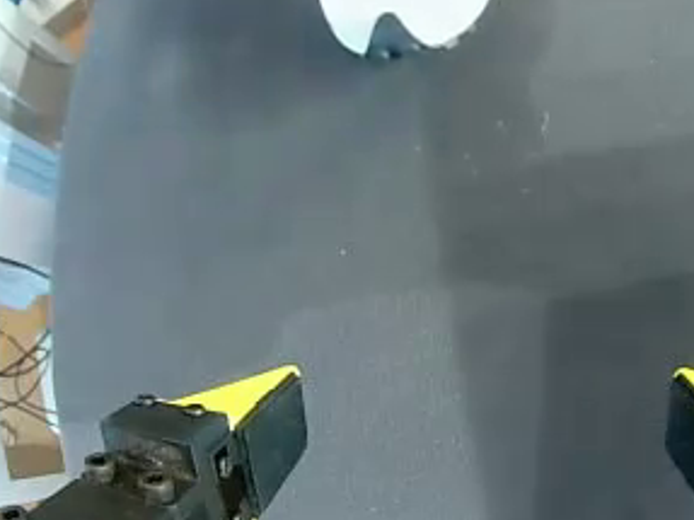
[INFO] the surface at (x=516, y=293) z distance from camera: 23.7 cm.
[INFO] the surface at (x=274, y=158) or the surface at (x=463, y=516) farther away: The surface at (x=274, y=158).
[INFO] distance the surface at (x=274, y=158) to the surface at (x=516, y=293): 15.7 cm.
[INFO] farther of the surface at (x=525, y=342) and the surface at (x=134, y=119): The surface at (x=134, y=119).
